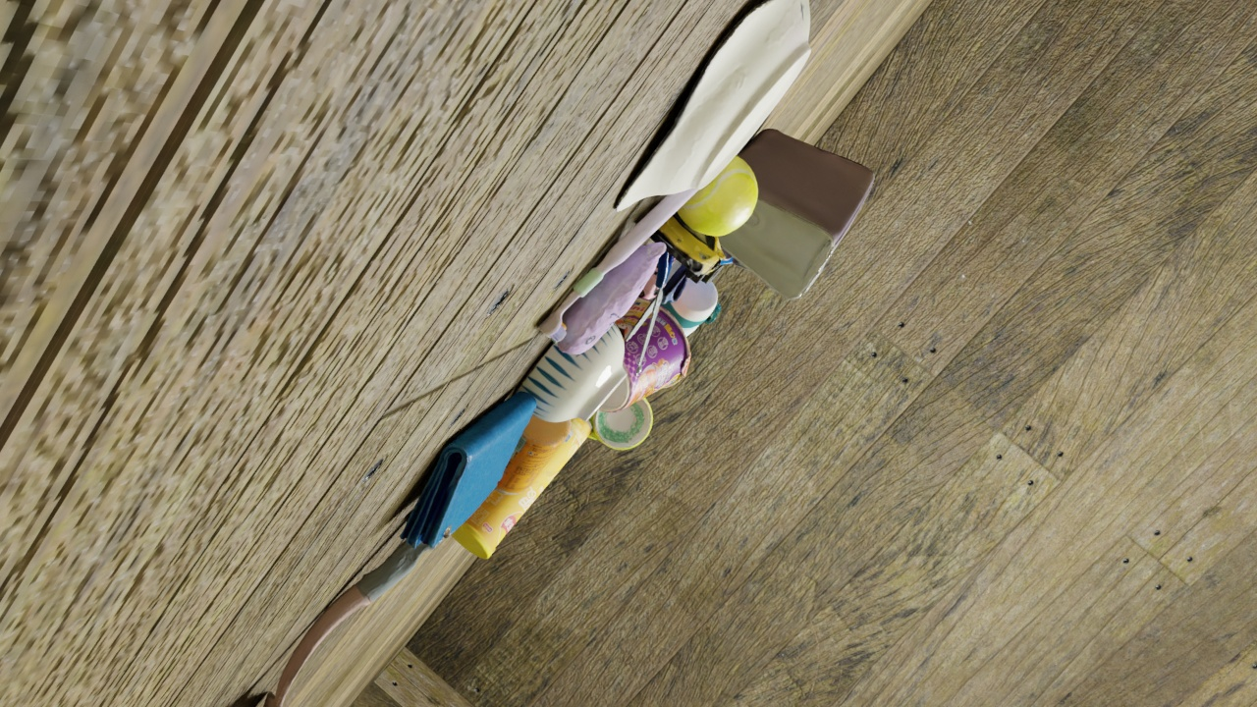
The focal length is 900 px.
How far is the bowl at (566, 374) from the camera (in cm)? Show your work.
Edges: (519, 390), (624, 354)
Real span ≈ 10.2 cm
Span in pixels = √((624 - 519)² + (390 - 354)²) = 111 px
Depth = focal length × real span / span in pixels = 900 × 10.2 / 111 = 82.7 cm
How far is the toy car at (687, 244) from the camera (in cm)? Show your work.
Edges: (659, 228), (719, 269)
Real span ≈ 6.1 cm
Span in pixels = √((719 - 659)² + (269 - 228)²) = 73 px
Depth = focal length × real span / span in pixels = 900 × 6.1 / 73 = 75.2 cm
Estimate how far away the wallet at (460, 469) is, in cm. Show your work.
Edges: (509, 397), (434, 547)
Real span ≈ 13.8 cm
Span in pixels = √((509 - 434)² + (547 - 397)²) = 168 px
Depth = focal length × real span / span in pixels = 900 × 13.8 / 168 = 73.9 cm
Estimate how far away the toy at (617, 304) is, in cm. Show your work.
Edges: (558, 349), (665, 244)
Real span ≈ 11.5 cm
Span in pixels = √((665 - 558)² + (349 - 244)²) = 150 px
Depth = focal length × real span / span in pixels = 900 × 11.5 / 150 = 69.0 cm
